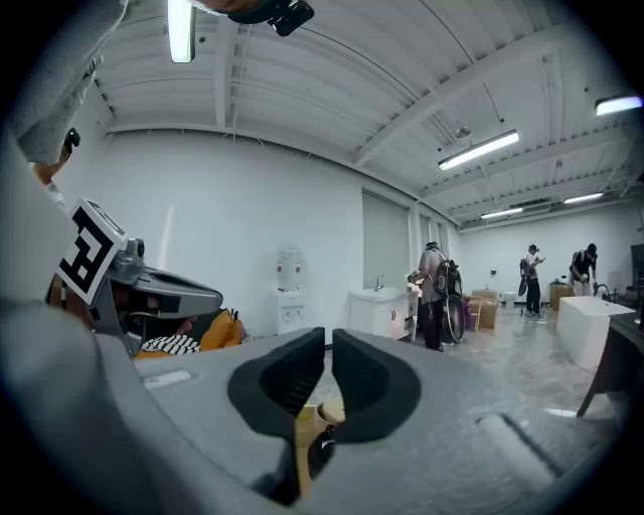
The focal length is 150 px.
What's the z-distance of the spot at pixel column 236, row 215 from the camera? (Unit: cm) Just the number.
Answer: 152
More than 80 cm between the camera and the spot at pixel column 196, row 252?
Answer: yes
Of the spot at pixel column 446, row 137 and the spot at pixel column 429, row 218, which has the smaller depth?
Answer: spot at pixel column 446, row 137
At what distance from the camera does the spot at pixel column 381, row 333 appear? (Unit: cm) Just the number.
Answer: 169
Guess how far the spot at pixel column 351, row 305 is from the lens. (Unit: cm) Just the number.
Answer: 203
